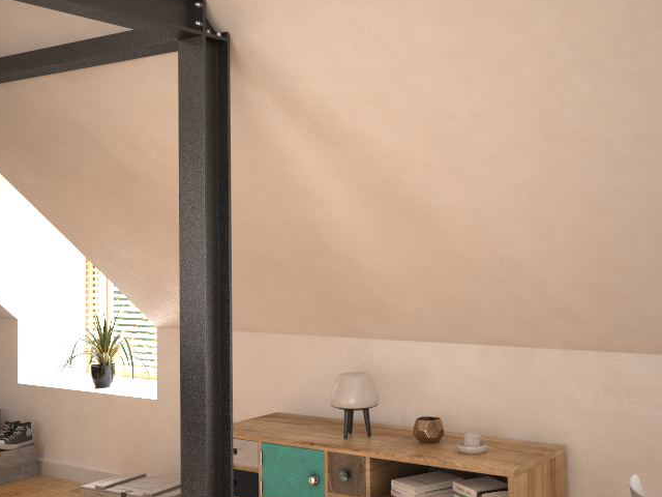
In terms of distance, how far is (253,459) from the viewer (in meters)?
4.69

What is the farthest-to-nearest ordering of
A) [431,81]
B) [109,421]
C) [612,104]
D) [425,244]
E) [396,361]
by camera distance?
1. [109,421]
2. [396,361]
3. [425,244]
4. [431,81]
5. [612,104]

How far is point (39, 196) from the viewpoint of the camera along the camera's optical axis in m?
5.11

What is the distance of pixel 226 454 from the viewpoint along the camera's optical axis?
136 inches

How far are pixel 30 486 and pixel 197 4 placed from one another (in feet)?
13.7

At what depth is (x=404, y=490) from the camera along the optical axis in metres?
4.22

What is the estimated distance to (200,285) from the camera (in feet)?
11.0

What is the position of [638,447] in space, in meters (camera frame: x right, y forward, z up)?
(1.39, 4.09, -0.90)

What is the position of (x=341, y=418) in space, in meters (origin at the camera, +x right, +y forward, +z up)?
(0.06, 5.09, -0.94)

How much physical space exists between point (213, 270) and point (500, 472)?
58.9 inches

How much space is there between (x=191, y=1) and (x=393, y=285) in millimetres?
1726

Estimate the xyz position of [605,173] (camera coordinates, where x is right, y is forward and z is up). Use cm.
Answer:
(99, 325, 27)

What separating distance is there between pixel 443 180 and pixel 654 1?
4.05 ft

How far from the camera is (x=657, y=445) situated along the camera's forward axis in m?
4.04

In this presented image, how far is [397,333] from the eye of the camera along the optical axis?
4.81 m

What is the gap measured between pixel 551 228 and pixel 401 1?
1167 millimetres

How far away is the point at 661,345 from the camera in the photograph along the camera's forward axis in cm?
397

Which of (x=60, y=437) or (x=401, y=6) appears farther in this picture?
(x=60, y=437)

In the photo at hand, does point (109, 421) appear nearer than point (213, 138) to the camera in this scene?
No

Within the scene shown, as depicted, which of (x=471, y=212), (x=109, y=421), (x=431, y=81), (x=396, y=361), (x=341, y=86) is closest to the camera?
(x=431, y=81)

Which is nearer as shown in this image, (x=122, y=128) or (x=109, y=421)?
(x=122, y=128)

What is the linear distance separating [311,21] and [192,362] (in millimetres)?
1296

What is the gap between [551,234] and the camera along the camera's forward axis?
3647 mm
